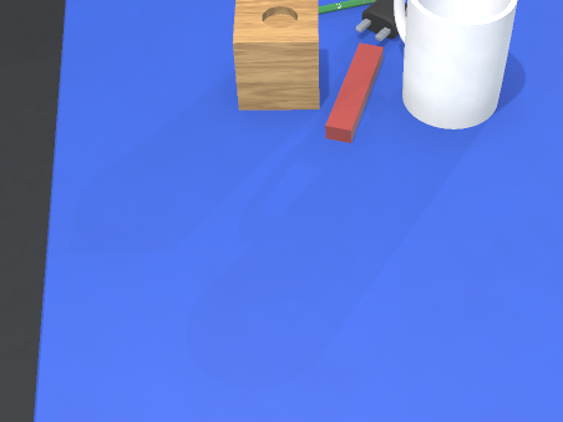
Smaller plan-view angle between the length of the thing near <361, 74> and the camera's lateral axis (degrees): 73 deg
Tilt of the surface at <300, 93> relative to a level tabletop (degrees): 90 deg
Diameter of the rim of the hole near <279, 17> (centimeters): 3.0 cm
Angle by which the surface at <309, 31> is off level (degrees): 0 deg
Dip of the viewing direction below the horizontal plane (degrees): 47 deg
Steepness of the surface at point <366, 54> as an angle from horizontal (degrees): 0 deg
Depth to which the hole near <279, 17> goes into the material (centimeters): 0.8 cm
